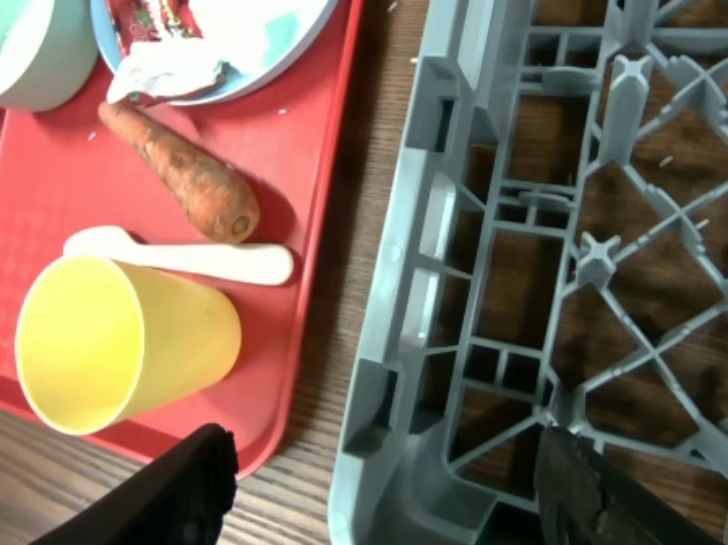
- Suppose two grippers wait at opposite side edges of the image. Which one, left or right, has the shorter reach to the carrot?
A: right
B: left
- B
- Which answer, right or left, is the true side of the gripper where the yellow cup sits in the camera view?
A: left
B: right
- A
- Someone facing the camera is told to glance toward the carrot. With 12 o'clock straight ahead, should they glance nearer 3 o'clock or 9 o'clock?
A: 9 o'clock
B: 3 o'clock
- B
